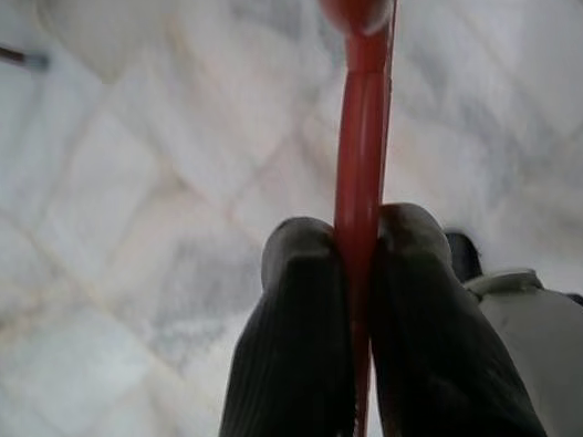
Q: I want to know how far point 50,44 is from the camera. Don't use digits.
A: seven hundred thirty-eight millimetres
Q: For this image, is point 427,178 less than 1000 millimetres away from the camera? Return a boolean.
A: true
Q: i need the depth for point 362,189
Don't use digits.
A: seventy-nine millimetres
Q: Where along the depth axis is point 156,433, counting from the camera? Don't use digits.
A: seven hundred five millimetres
Q: How far does the camera sit from point 222,50? Don't use digits.
A: six hundred forty-four millimetres
Q: How far do you reckon point 50,44 is from point 222,50? Don't use digits.
A: three hundred ten millimetres
Q: closest to cam between point 45,178 and point 305,231?
A: point 305,231
